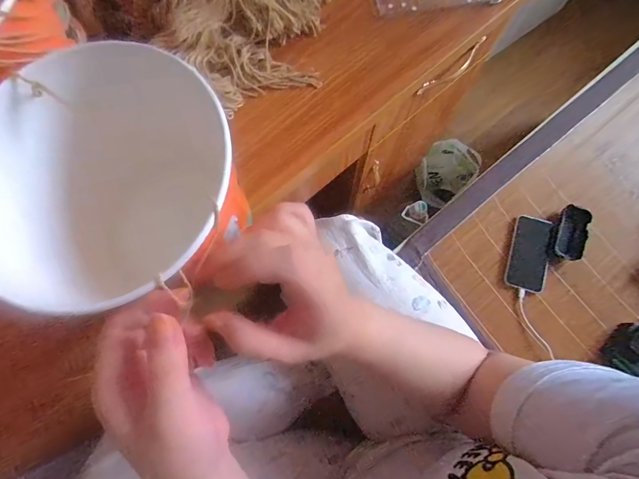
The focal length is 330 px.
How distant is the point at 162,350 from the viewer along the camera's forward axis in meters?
0.17

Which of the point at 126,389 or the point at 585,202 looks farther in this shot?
the point at 585,202

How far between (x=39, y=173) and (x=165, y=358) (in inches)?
6.62

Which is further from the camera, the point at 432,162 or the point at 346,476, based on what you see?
the point at 432,162

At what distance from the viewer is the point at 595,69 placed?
69.5 centimetres

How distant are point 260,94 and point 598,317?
0.70 m

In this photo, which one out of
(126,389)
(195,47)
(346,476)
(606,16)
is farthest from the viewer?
(606,16)

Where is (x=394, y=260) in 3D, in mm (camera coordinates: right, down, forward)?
(106, 30, 472)

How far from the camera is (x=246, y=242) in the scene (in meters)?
0.19

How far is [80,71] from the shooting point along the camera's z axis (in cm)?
22.5

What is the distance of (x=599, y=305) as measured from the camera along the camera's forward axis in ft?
2.07

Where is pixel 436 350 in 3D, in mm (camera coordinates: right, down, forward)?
(128, 121, 361)

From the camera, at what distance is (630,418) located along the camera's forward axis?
0.702 feet

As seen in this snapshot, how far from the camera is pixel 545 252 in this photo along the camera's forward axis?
2.156 feet

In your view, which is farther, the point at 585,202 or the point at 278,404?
the point at 585,202

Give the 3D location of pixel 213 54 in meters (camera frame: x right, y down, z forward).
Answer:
(-0.105, -0.182, 0.327)

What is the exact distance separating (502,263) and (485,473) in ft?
1.53

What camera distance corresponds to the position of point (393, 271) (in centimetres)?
45.5

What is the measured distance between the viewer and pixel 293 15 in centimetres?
35.0

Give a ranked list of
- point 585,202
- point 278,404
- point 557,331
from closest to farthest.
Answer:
point 278,404, point 557,331, point 585,202

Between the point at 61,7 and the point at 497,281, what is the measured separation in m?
0.72

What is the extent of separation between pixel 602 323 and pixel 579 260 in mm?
120

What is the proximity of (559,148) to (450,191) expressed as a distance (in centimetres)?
28.9
